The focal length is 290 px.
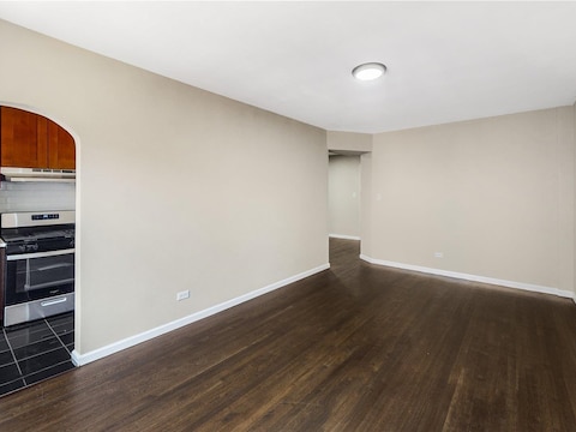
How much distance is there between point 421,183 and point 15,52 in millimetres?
5206

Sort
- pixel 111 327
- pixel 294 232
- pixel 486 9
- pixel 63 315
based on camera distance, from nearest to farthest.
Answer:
pixel 486 9 < pixel 111 327 < pixel 63 315 < pixel 294 232

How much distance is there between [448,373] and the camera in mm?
2181

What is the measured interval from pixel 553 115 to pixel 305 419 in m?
4.79

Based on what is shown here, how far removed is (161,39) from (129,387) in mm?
2641

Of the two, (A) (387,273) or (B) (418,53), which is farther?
(A) (387,273)

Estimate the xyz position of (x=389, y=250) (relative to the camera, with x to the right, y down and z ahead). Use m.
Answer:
(2.00, 0.66, 5.44)

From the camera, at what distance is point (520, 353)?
7.87ft

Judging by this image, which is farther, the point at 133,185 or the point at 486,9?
the point at 133,185

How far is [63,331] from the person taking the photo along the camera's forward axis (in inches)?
121

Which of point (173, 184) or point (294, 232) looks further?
point (294, 232)

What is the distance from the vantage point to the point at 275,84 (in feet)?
10.2

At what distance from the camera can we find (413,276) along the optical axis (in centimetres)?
474

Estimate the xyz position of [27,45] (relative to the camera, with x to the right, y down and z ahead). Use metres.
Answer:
(-1.90, -1.26, 2.23)

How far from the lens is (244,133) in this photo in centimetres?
379

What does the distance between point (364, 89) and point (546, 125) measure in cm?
279

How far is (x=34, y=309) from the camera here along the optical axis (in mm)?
3274

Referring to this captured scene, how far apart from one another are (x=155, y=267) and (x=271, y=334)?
135cm

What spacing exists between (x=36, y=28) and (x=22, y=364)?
2620 millimetres

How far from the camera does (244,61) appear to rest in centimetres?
261

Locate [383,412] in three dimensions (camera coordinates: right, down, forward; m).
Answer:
(0.63, 1.27, 1.82)

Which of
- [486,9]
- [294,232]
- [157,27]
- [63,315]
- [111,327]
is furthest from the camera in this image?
[294,232]

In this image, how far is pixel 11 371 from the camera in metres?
2.40
